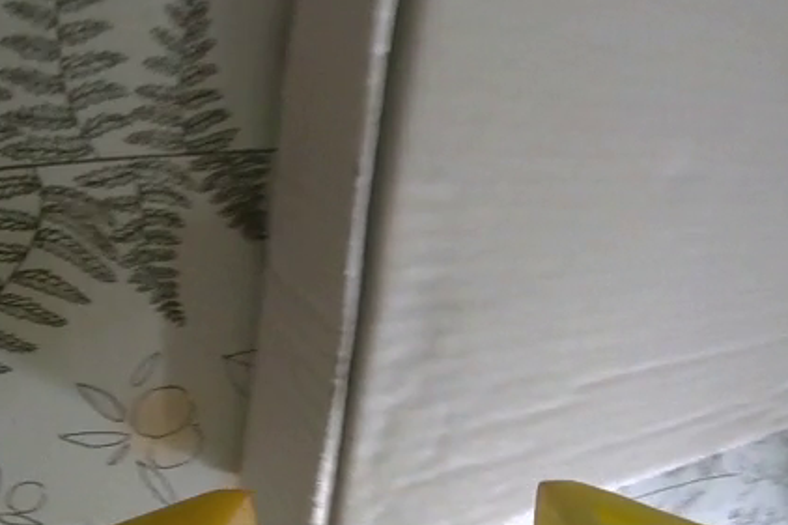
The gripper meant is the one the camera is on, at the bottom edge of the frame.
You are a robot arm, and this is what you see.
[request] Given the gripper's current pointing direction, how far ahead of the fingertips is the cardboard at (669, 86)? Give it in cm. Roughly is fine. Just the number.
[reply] 6
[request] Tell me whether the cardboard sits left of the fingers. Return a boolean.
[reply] false
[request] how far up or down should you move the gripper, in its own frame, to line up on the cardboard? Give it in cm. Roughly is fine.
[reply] up by 4
